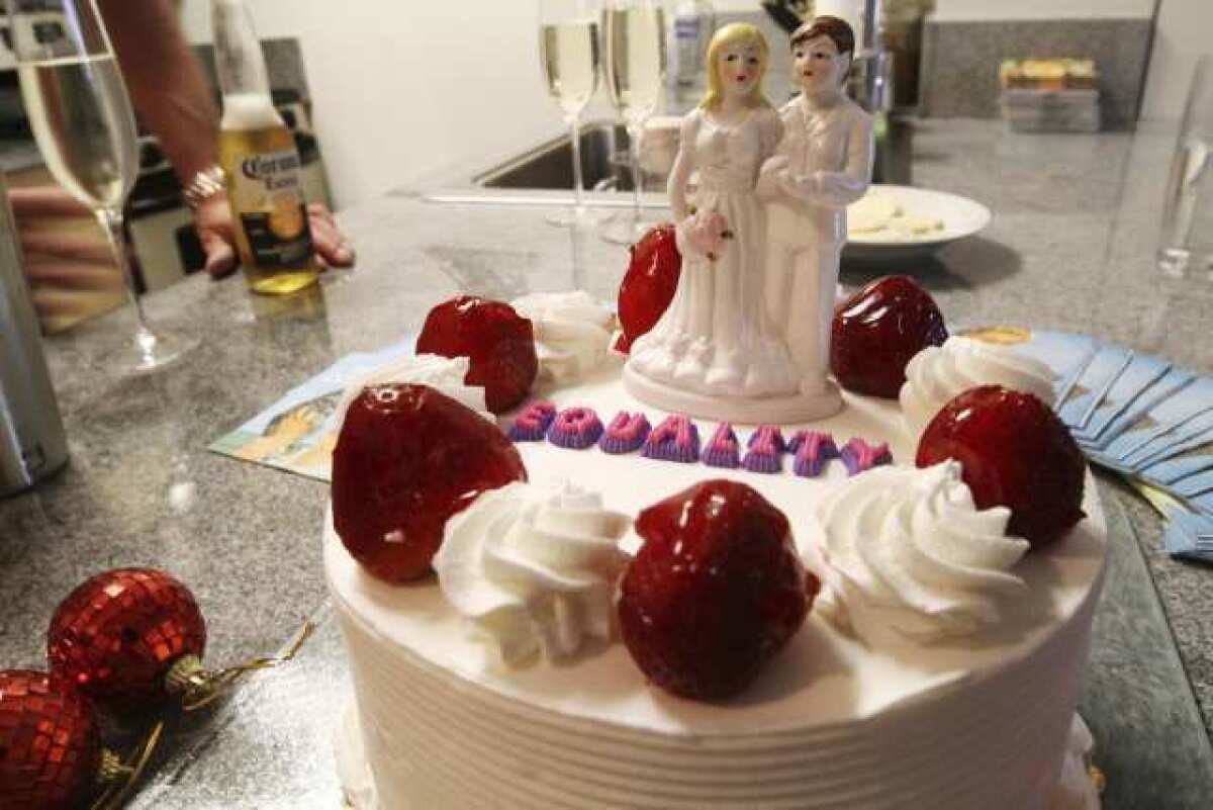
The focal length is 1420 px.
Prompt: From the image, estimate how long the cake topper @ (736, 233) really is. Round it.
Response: 4 inches.

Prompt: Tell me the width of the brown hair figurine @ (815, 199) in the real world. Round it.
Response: 1 inch.

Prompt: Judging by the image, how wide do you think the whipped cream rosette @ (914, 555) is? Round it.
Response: 2 inches.

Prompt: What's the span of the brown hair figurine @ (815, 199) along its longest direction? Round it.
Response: 4 inches.

